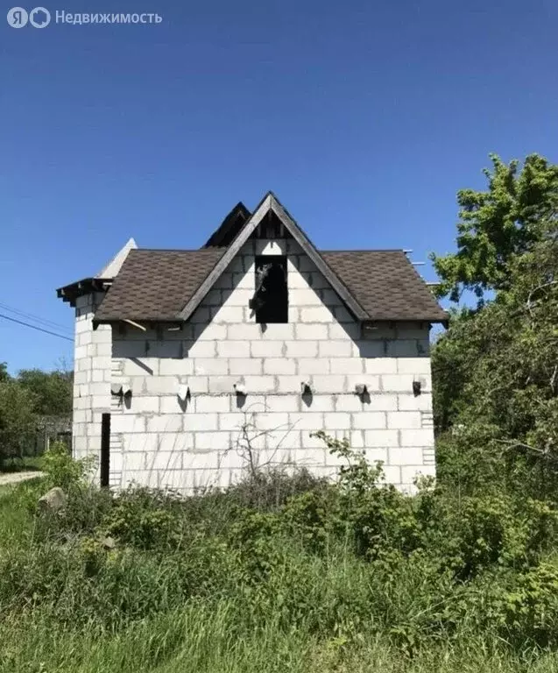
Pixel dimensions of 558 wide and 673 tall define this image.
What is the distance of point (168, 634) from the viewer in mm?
4523

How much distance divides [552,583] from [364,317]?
241 inches

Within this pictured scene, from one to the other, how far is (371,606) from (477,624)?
84 cm

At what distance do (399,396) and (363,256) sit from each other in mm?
3582

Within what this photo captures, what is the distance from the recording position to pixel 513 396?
36.5 ft

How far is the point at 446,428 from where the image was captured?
22.3 meters

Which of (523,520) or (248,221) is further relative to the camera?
(248,221)

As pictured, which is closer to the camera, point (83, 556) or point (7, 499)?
point (83, 556)

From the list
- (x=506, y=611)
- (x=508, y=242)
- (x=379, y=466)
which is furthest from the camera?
(x=508, y=242)

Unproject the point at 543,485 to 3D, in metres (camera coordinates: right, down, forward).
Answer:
(4.13, 2.33, 9.31)

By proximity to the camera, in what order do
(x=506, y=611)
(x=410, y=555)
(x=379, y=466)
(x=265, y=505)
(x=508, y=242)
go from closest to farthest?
1. (x=506, y=611)
2. (x=410, y=555)
3. (x=379, y=466)
4. (x=265, y=505)
5. (x=508, y=242)

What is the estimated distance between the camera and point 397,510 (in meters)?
6.16

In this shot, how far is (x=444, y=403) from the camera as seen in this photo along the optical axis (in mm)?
20859

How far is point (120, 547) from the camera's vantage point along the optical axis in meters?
6.62

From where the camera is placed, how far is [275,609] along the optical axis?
15.9ft

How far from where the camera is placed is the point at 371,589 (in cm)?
509

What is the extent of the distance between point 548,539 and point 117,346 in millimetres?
7099

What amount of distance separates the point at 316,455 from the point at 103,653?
614 centimetres

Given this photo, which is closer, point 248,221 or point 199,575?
point 199,575

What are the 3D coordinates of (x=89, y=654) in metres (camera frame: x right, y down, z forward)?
(-1.35, 2.27, 4.26)

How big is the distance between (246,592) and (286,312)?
21.2 ft

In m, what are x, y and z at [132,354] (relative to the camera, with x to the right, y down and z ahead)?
(-2.48, 0.30, 10.12)

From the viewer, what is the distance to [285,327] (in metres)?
10.4
